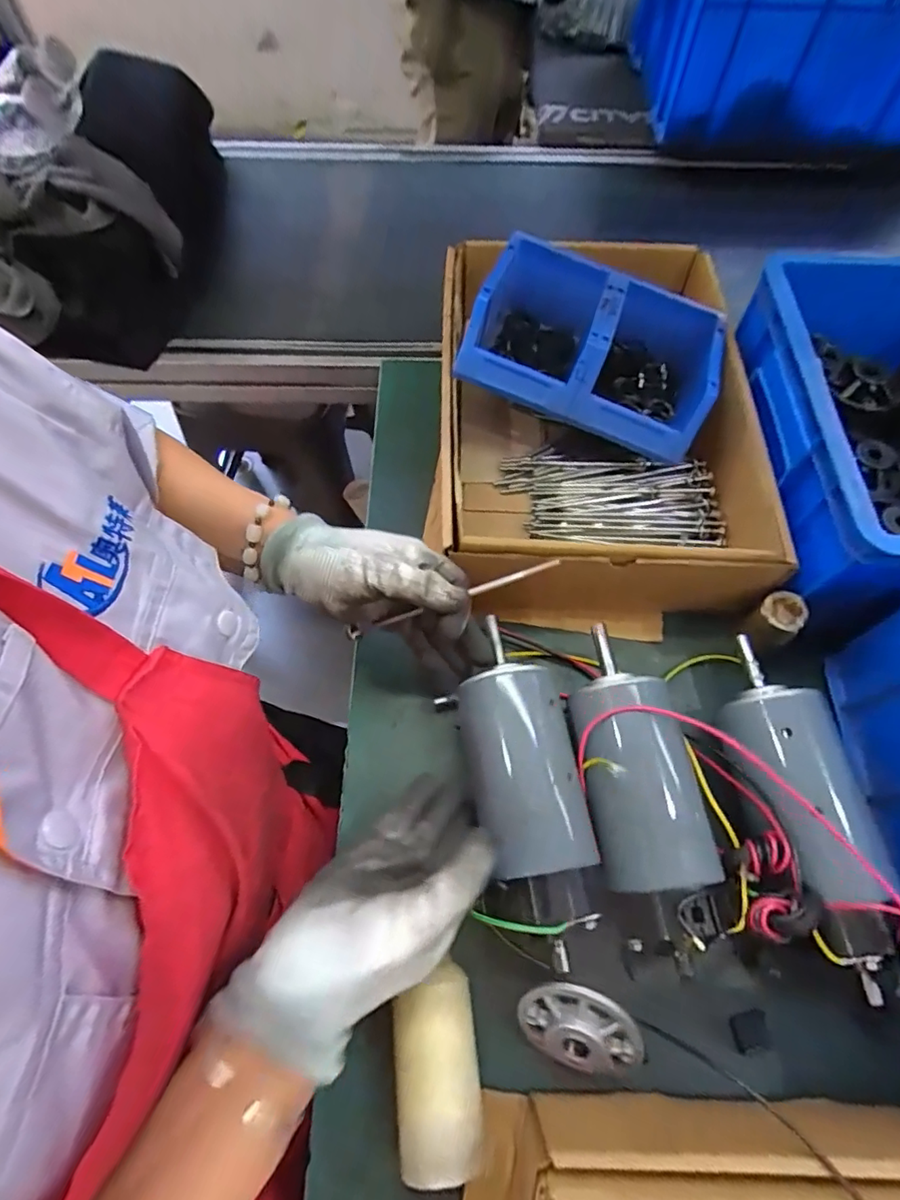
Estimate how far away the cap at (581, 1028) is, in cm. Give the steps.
Opposite edges: (518, 1002), (643, 1061)
Actual size: about 8.2 cm
Size in pixels = sqrt((643 - 518)^2 + (1061 - 1002)^2) = 138 px
Focal length: about 540 px
Depth = focal length * actual size / size in pixels = 540 * 8.2 / 138 = 32.1 cm
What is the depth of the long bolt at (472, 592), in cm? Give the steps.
Opposite edges: (348, 635), (560, 562)
Actual size: about 15.5 cm
Size in pixels = sqrt((560 - 348)^2 + (635 - 562)^2) = 224 px
Depth = focal length * actual size / size in pixels = 540 * 15.5 / 224 = 37.4 cm
